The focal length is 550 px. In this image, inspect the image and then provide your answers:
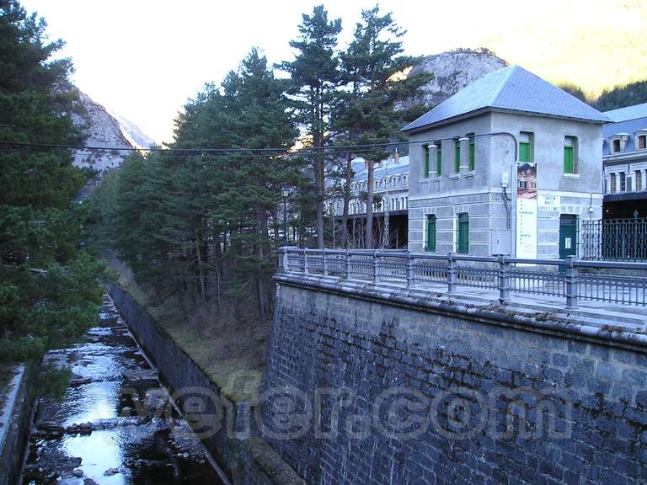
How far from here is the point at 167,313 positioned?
3853cm

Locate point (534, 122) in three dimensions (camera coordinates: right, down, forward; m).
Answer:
(6.50, -3.70, 17.08)

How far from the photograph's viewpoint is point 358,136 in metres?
24.2

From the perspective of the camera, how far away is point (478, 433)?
28.4 ft

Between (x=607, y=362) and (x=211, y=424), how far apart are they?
16.8 m

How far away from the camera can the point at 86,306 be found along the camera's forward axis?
1509 centimetres

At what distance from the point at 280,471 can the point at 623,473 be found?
381 inches

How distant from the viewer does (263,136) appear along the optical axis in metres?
23.6

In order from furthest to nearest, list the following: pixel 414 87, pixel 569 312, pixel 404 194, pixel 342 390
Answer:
pixel 404 194 → pixel 414 87 → pixel 342 390 → pixel 569 312

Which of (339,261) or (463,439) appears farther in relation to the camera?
(339,261)

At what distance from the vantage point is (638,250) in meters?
17.5

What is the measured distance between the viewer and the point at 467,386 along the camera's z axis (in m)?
9.08

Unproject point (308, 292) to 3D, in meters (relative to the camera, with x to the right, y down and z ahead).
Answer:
(-0.41, 1.40, 15.50)

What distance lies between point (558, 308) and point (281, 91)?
20.0m

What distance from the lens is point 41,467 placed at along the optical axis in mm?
18219

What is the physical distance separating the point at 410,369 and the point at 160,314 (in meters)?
30.8

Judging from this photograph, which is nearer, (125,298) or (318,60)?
(318,60)

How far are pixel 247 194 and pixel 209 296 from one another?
48.8 ft

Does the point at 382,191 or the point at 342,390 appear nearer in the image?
the point at 342,390

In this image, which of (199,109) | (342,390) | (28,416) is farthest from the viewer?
(199,109)

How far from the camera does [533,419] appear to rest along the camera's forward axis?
25.4 feet

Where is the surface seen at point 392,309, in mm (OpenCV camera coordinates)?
(1416, 1382, 11438)

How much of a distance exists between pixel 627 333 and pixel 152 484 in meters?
15.8
